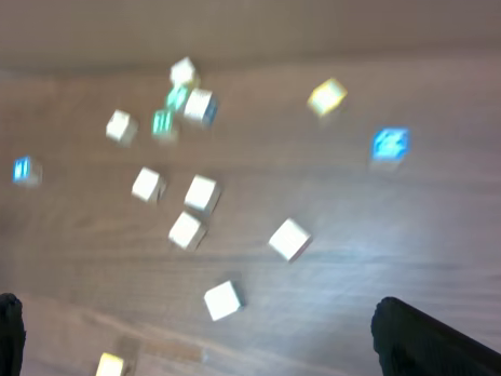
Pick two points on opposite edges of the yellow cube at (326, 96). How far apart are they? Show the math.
Actual size ~ 3.3 cm
Edge pixels: (317, 87), (336, 106)
Size in the image = sqrt((336 - 317)**2 + (106 - 87)**2) = 27 px
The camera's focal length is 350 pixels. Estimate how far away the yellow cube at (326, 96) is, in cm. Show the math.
Depth = focal length * actual size / size in the image = 350 * 3.3 / 27 = 42.8 cm
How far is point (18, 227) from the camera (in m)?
0.554
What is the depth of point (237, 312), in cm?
40.0
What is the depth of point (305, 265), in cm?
39.3
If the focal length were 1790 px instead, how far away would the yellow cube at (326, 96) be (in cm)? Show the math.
Depth = focal length * actual size / size in the image = 1790 * 3.3 / 27 = 218.8 cm
